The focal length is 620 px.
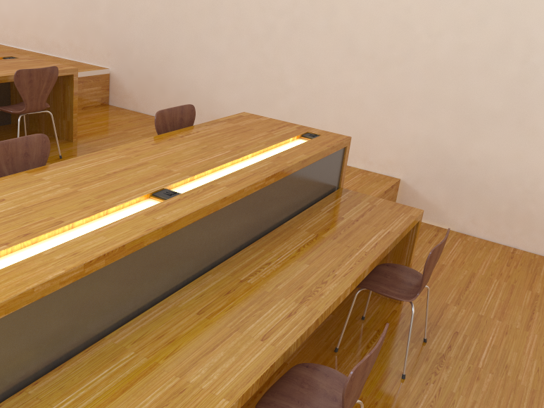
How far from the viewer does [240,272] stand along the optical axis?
2627 mm

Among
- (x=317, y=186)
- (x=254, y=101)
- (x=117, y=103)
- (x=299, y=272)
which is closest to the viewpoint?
(x=299, y=272)

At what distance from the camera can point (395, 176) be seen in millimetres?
5215

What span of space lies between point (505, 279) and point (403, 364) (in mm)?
1487

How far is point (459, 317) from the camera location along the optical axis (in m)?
3.76

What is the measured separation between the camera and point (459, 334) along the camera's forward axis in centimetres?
357

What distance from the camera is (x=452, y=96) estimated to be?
4.84 metres

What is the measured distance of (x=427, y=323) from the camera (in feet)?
12.0

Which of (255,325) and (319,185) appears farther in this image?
(319,185)

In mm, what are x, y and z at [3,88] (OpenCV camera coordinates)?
(-2264, -975, 5177)

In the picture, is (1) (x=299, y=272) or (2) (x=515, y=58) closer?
(1) (x=299, y=272)

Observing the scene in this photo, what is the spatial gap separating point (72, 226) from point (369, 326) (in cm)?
195

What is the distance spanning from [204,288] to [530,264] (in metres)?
3.06

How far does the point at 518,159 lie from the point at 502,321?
1491 mm

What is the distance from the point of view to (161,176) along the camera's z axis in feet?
8.87

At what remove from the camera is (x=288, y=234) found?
3069mm

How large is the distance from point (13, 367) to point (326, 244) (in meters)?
1.64

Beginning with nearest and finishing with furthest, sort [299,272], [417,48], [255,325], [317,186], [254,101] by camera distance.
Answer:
[255,325] < [299,272] < [317,186] < [417,48] < [254,101]

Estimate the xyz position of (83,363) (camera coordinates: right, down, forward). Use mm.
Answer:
(-586, 495, 1920)

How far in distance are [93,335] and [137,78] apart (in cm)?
456

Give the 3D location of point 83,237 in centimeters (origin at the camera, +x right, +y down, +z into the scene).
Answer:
(-62, 11, 204)

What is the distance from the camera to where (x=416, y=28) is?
4.83m

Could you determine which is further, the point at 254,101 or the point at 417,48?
the point at 254,101
